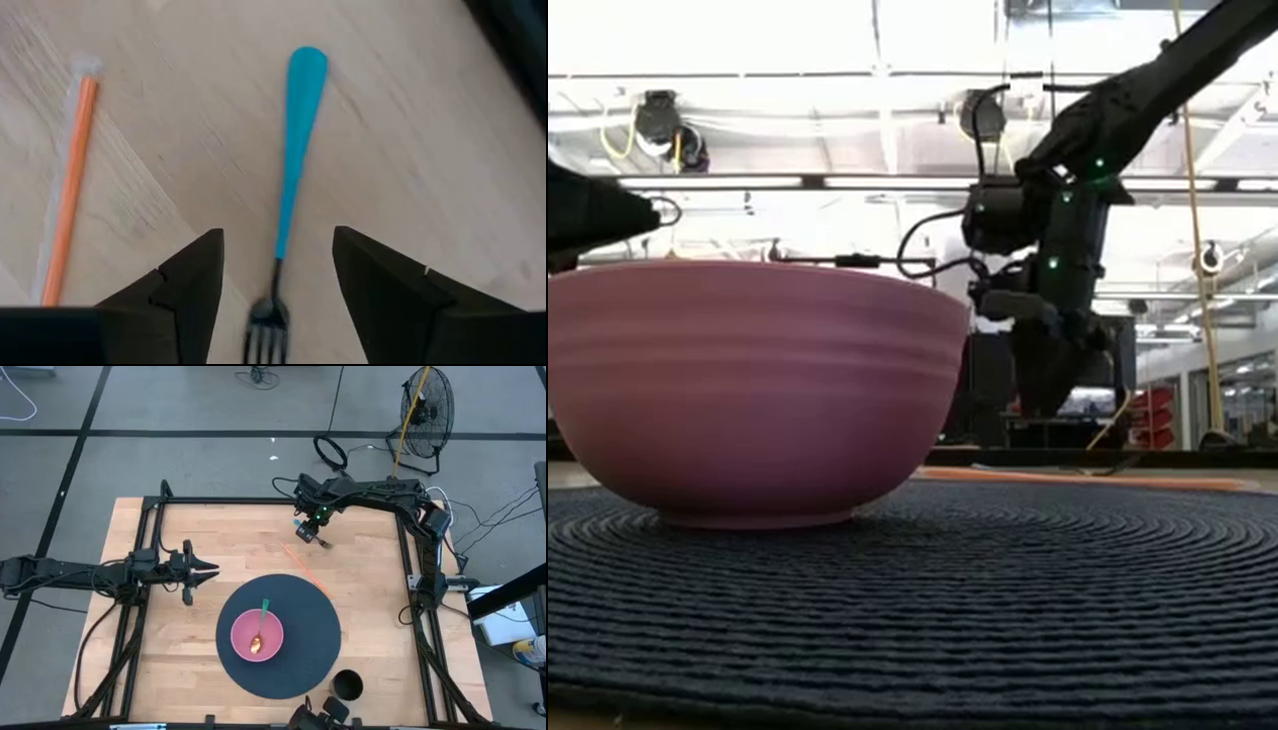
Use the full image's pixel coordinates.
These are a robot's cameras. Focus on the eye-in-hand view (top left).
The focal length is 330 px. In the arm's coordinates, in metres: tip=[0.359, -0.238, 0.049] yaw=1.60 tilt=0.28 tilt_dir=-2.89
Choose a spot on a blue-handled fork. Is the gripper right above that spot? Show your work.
Blue-handled fork: pixel (290, 206)
Spot straight below the gripper: (274, 214)
Offset right in the image ≈ 0.008 m
Offset up in the image ≈ 0.004 m
Image right, in the arm's axes = (cos(yaw), sin(yaw)) = (cos(1.60), sin(1.60)) = (-0.029, 1.000)
Image up, in the arm's axes = (-sin(yaw), cos(yaw)) = (-1.000, -0.029)
Move = offset right * image right + offset up * image up = 0.008 * (-0.029, 1.000) + 0.004 * (-1.000, -0.029) = (-0.004, 0.008) m
Goal = tip + move = (0.359, -0.238) + (-0.004, 0.008) = (0.355, -0.230) m
Distance to move = sqrt((-0.004)^2 + 0.008^2) = 0.009 m
Lined up (within 0.02 m)? 0.009 < 0.02, so yes
